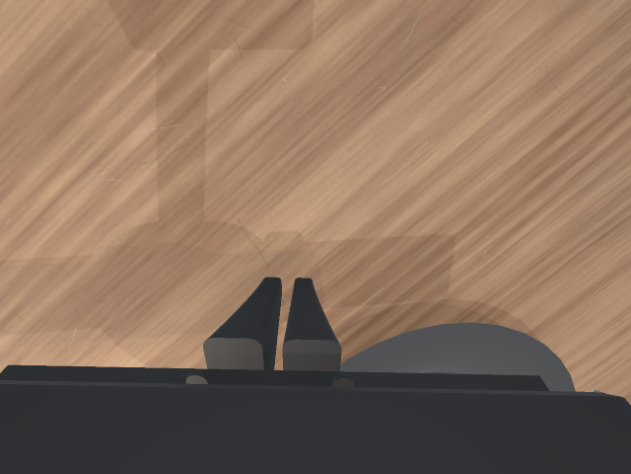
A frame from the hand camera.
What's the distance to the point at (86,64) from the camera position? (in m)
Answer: 0.100
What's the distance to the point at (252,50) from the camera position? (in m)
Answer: 0.105
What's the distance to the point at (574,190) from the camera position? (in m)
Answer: 0.137
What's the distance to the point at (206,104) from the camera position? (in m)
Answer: 0.108
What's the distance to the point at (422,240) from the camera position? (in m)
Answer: 0.135
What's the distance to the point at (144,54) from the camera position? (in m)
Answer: 0.101
